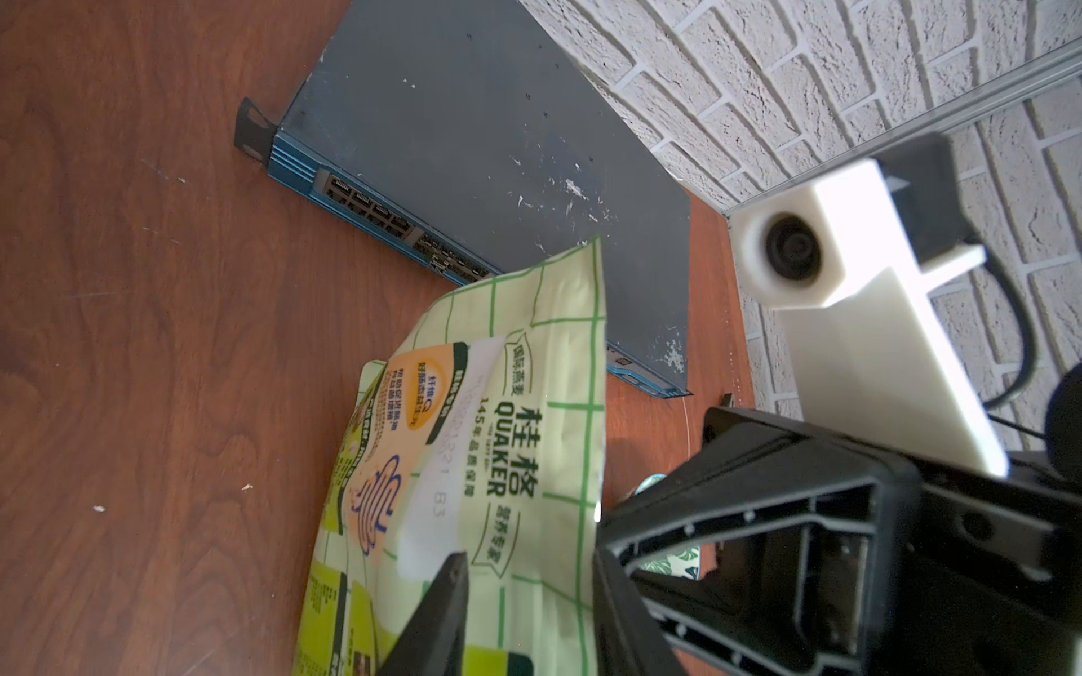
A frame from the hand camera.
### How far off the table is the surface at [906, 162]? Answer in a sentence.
Its height is 273 millimetres.

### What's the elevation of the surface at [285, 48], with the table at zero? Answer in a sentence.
Its height is 0 millimetres.

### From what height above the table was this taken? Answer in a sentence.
The camera is at 277 millimetres.

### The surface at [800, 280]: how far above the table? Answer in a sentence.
It's 247 millimetres up.

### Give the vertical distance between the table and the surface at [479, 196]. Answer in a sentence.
Its height is 43 millimetres.

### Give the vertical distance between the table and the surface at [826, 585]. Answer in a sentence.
Its height is 238 millimetres.

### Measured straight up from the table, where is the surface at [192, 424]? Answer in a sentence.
Its height is 0 millimetres.

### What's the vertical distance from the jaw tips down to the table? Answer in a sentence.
I'd estimate 195 millimetres.

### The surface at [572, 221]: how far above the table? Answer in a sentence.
It's 43 millimetres up.

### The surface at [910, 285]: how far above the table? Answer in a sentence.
Its height is 268 millimetres.

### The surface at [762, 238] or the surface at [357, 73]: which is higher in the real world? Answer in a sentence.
It's the surface at [762, 238].

